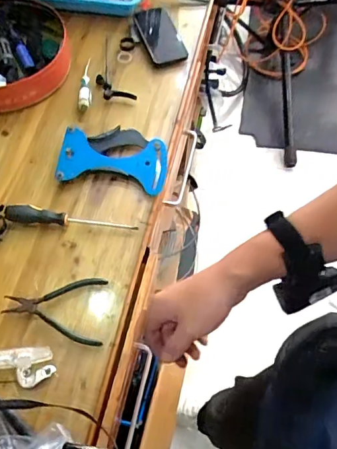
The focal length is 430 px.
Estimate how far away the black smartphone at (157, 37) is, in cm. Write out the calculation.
Opposite edges: (145, 9), (173, 64)
Actual span across the view ≈ 13.3 cm
Span in the image = √((173 - 145)² + (64 - 9)²) = 62 px
Distance = focal length × actual span / span in the image = 430 × 13.3 / 62 = 92.2 cm
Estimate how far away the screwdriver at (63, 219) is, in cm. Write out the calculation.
Opposite edges: (6, 219), (137, 226)
Actual span across the view ≈ 21.9 cm
Span in the image = √((137 - 6)² + (226 - 219)²) = 131 px
Distance = focal length × actual span / span in the image = 430 × 21.9 / 131 = 71.9 cm
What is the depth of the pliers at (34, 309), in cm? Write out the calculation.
Opposite edges: (1, 313), (108, 281)
Actual span across the view ≈ 16.8 cm
Span in the image = √((108 - 1)² + (313 - 281)²) = 112 px
Distance = focal length × actual span / span in the image = 430 × 16.8 / 112 = 64.5 cm
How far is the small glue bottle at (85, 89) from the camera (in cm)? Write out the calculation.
Opposite edges: (88, 59), (85, 111)
Actual span across the view ≈ 10.6 cm
Span in the image = √((88 - 85)² + (111 - 59)²) = 52 px
Distance = focal length × actual span / span in the image = 430 × 10.6 / 52 = 87.7 cm
